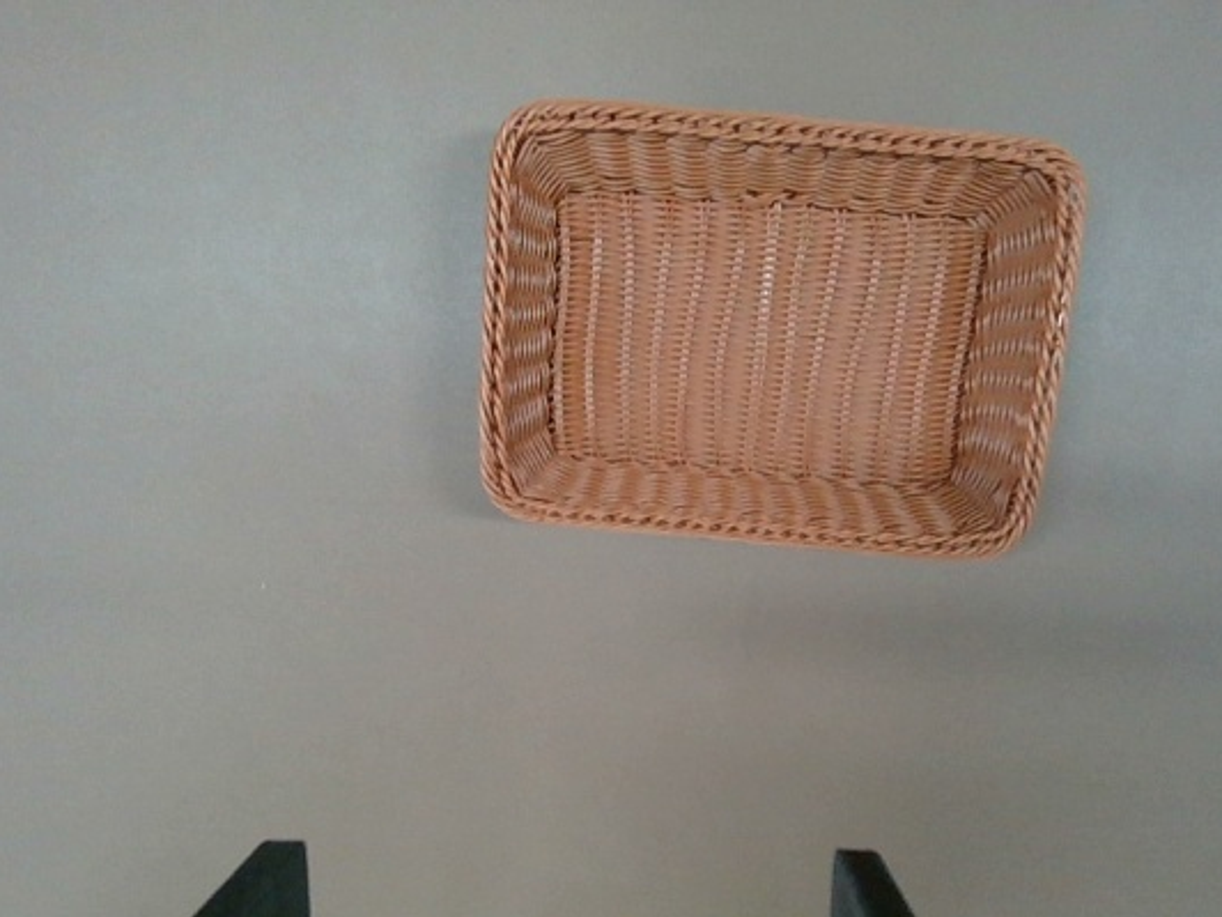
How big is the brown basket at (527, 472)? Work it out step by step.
Real size ≈ 34.4 cm
Edge pixels: (485, 304), (1061, 355)
Size in the image = sqrt((1061 - 485)^2 + (355 - 304)^2) = 578 px
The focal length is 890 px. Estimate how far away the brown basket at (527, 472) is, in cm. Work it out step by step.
Depth = focal length * real size / size in the image = 890 * 34.4 / 578 = 53.0 cm
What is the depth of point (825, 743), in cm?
65.0
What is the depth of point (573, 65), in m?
0.557
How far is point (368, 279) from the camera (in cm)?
58.9
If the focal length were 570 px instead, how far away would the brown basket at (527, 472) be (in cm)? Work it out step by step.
Depth = focal length * real size / size in the image = 570 * 34.4 / 578 = 33.9 cm
